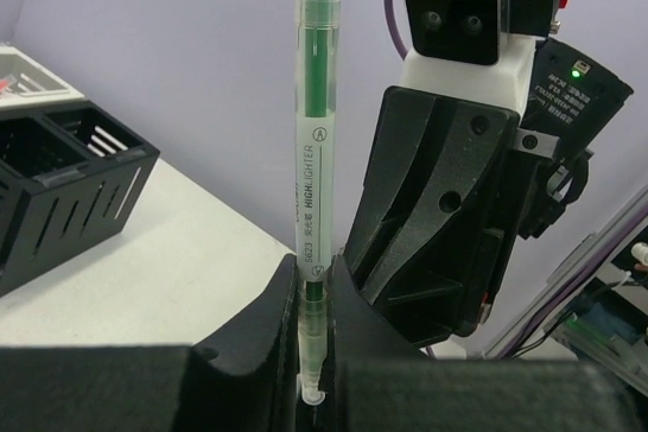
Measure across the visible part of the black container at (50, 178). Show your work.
Real size ≈ 16.4 cm
Edges: (45, 106), (61, 263)
Size in pixels = √((61 - 45)² + (263 - 106)²) = 158 px
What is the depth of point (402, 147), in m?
0.194
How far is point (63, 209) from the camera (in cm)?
42.7
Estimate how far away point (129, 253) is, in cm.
57.1
